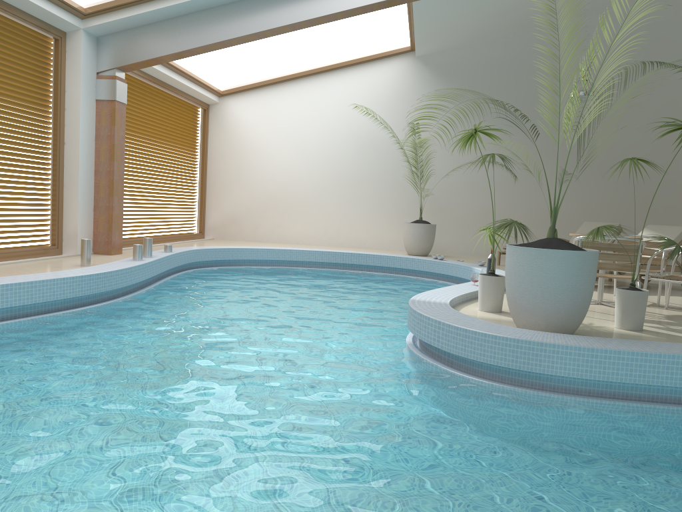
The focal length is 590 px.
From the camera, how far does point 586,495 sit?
2.40m

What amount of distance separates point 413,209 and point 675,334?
830cm

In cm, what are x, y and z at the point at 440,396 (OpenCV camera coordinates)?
(61, 86, 360)

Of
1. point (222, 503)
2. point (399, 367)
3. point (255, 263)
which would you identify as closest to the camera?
point (222, 503)

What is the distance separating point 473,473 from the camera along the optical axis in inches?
100

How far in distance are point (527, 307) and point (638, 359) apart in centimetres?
85

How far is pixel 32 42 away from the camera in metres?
7.67

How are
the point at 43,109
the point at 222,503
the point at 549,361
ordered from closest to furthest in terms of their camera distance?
the point at 222,503 → the point at 549,361 → the point at 43,109

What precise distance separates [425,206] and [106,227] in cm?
674

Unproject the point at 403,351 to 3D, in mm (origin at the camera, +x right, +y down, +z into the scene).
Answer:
(499, 760, 4729)

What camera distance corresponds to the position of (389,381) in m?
3.87

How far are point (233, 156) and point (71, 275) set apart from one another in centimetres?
799

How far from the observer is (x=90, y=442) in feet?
8.70

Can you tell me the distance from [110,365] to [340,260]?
6.95m

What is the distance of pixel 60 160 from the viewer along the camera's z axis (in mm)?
8001

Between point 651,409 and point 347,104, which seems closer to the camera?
point 651,409

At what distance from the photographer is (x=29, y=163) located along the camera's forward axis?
25.6 ft

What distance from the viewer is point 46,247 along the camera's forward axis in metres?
7.87

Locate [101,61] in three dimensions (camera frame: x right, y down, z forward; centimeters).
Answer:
(-337, -273, 831)

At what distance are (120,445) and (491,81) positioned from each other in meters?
11.5

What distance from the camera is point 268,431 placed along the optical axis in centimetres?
289

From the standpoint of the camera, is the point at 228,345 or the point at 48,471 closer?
the point at 48,471
